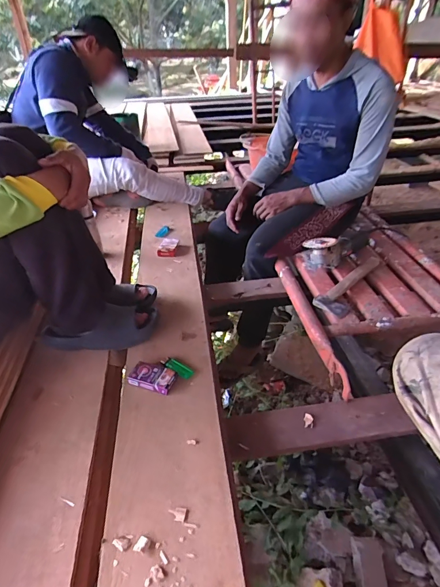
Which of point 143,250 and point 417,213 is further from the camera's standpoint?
point 417,213

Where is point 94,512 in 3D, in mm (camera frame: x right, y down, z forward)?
(-201, 349, 567)

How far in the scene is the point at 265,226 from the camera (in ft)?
3.901

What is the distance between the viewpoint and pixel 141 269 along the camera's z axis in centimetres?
113.3

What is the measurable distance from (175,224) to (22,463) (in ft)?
3.248

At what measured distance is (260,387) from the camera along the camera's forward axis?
6.419 ft

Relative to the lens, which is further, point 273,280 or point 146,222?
point 146,222

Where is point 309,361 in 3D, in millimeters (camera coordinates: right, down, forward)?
(479, 362, 1901)

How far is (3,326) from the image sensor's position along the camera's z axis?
703mm

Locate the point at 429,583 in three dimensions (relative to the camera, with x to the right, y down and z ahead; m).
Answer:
(0.705, 0.975, 1.194)

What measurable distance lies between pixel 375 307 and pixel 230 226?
59.1 centimetres

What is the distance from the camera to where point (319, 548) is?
1.303 m

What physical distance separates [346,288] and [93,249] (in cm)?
68.6

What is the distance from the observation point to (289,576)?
48.65 inches

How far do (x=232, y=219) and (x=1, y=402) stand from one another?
2.942 ft

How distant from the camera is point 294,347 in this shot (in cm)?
196.1

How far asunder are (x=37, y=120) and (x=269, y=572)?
6.058ft

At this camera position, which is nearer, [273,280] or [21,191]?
[21,191]

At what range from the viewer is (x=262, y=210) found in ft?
4.101

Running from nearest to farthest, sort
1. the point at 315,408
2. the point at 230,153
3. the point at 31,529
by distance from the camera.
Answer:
the point at 31,529
the point at 315,408
the point at 230,153

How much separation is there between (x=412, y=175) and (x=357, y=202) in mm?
918

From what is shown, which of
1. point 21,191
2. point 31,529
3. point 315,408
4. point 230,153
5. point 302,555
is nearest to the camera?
point 31,529

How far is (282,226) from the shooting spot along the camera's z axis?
3.840 feet
